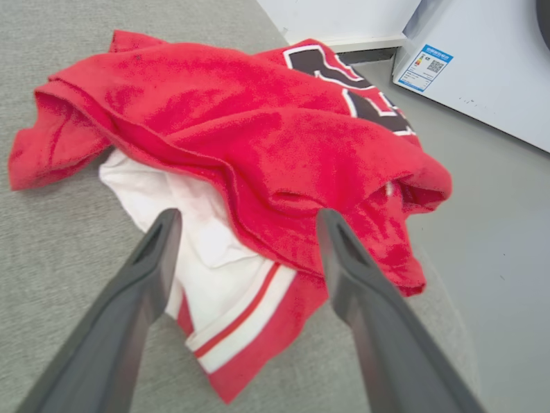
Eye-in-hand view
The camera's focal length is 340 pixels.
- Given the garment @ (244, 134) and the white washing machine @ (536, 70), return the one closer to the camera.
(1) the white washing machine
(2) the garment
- (2)
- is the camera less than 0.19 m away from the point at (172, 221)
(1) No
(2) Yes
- (2)
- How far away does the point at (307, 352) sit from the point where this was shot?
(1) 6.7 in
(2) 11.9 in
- (1)
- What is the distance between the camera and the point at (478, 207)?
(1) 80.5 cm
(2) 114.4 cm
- (1)
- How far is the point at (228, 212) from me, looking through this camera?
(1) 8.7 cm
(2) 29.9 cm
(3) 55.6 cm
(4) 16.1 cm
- (4)
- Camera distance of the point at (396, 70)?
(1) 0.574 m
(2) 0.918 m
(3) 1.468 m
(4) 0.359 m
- (2)
